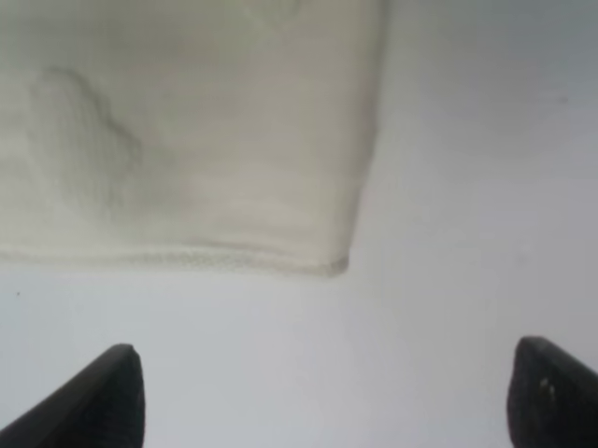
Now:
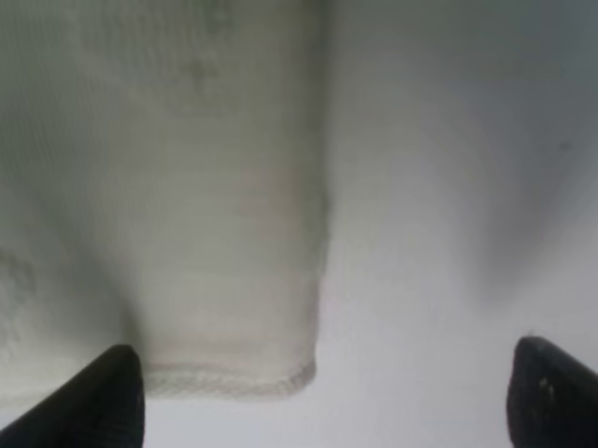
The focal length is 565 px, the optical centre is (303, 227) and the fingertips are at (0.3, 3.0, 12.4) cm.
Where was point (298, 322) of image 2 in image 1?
[341, 217]
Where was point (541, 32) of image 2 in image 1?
out of view
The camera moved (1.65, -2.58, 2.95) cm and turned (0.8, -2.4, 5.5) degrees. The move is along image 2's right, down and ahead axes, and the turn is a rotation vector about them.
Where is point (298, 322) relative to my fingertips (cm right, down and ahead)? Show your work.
Match in image 1: (341, 217)
Lens distortion: small
Without the rotation = (341, 217) rotated by (-0.8, 2.4, -5.5) degrees = (364, 220)
Shift in y = 220 - 322 = -102 px
Pixels from centre = 220 - 227 = -7 px
Depth = (focal length * move down - pixels from centre * move ahead) / shift = (565 * (-2.58) - (-7) * 2.95) / (-102) = (-1457.7 - (-20.65)) / (-102) = -1437.05 / (-102) = 14.1 cm
Right of the camera = (x - centre x) * depth / focal length = (298 - 303) * 14.1 / 565 = -0.1 cm
Down from the camera = (y - centre y) * depth / focal length = (322 - 227) * 14.1 / 565 = 2.4 cm
Offset = (right, down, depth) - fingertips = (-0.1, 2.4, 14.1) - (0.3, 3.0, 12.4) = (-0.4, -0.6, 1.7) cm
If I closed now, would that point be between the fingertips? no
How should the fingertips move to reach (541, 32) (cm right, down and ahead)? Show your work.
Match in image 1: out of view, so can't triangulate
Depth by eye ~ 10.8 cm
Right of the camera = (x - centre x) * depth / focal length = (541 - 303) * 10.8 / 565 = 4.5 cm
Down from the camera = (y - centre y) * depth / focal length = (32 - 227) * 10.8 / 565 = -3.7 cm
Offset = (right, down, depth) - fingertips = (4.5, -3.7, 10.8) - (0.3, 3.0, 12.4) = (4.2, -6.7, -1.6) cm
If I closed now, would that point be between the fingertips? no
